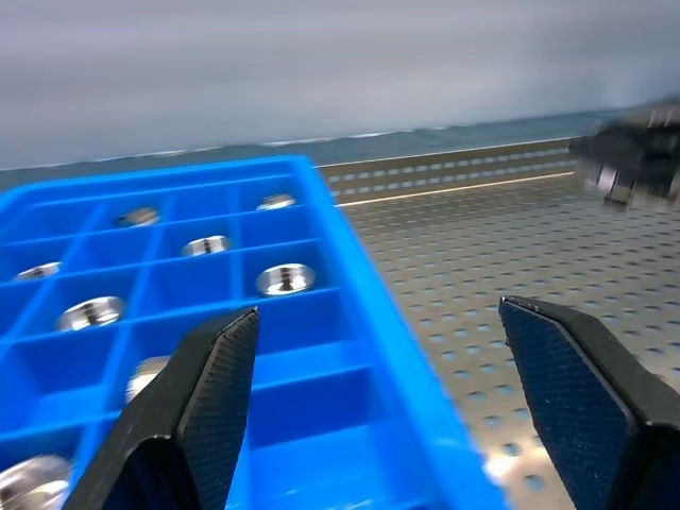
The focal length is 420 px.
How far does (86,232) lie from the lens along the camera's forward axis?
0.837 ft

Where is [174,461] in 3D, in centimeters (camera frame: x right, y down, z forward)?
(-2.4, 3.0, 6.1)

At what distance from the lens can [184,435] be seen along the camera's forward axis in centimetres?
6.1

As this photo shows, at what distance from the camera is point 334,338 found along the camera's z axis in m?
0.21

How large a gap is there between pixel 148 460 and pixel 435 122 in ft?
2.06

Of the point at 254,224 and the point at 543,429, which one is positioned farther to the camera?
the point at 254,224

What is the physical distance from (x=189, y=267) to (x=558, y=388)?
188 millimetres

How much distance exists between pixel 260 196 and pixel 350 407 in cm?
19.2

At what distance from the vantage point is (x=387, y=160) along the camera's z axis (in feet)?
1.46

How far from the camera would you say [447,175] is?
465 millimetres

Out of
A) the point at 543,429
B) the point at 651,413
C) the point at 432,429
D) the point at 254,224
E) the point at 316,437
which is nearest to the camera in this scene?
the point at 651,413

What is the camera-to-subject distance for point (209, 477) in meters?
0.07

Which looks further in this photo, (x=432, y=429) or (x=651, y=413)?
(x=432, y=429)

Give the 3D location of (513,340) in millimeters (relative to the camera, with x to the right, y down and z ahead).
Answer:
(40, 19, 97)

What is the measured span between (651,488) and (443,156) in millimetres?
431

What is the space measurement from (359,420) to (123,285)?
5.54 inches

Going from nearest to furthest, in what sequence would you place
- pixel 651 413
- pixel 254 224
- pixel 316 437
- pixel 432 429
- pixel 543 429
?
pixel 651 413 → pixel 543 429 → pixel 432 429 → pixel 316 437 → pixel 254 224

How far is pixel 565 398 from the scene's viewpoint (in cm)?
7.5

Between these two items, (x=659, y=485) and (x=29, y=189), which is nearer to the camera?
(x=659, y=485)

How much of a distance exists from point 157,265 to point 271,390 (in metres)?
0.11

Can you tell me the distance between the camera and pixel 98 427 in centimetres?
13.5

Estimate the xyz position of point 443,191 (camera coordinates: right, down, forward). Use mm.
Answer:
(110, -69, 447)

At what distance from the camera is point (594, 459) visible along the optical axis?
68mm
